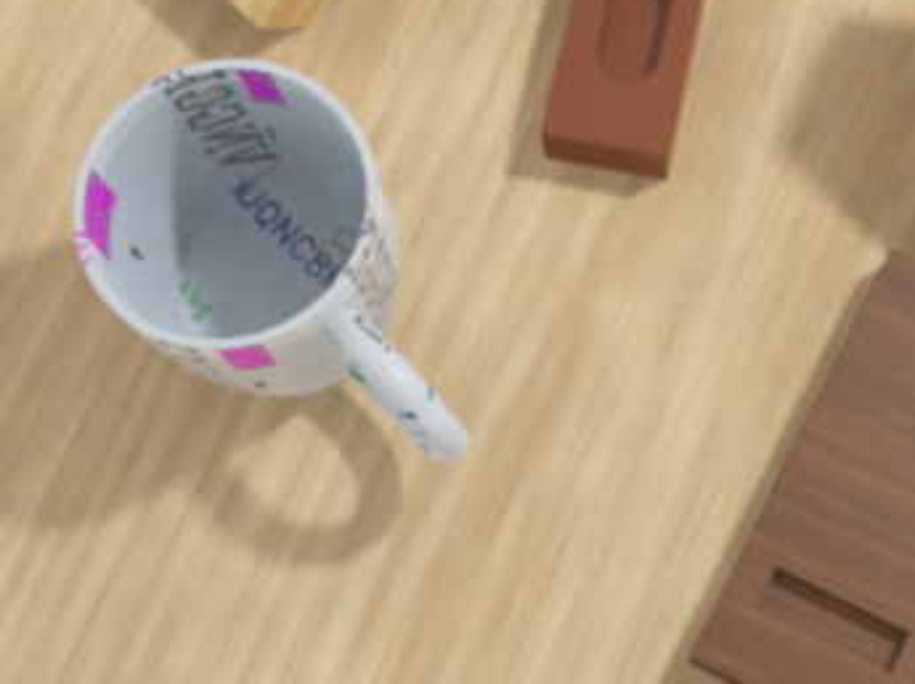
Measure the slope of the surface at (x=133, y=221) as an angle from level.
87 deg.
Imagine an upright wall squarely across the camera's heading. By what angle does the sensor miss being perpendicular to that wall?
16 deg.
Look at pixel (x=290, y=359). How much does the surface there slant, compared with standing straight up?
2 deg.
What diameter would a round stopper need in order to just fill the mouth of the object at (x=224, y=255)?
6.8cm.
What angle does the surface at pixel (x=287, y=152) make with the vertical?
7 deg.
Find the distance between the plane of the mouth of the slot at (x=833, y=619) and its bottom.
0.6cm.
